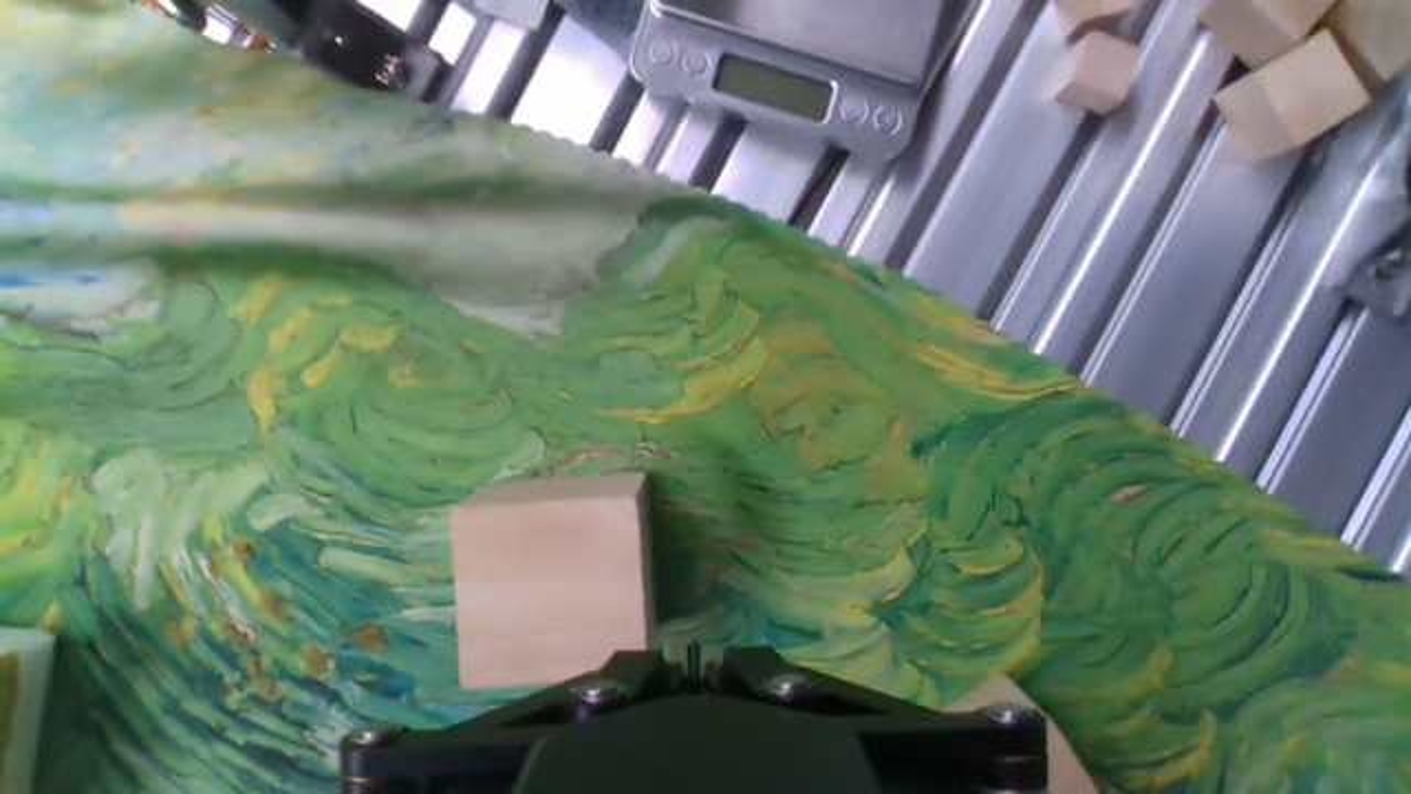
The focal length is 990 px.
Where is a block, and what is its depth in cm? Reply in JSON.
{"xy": [552, 550], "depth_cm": 32.0}
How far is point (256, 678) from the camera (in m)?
0.376
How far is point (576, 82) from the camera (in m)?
0.376
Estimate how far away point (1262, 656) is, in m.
0.381
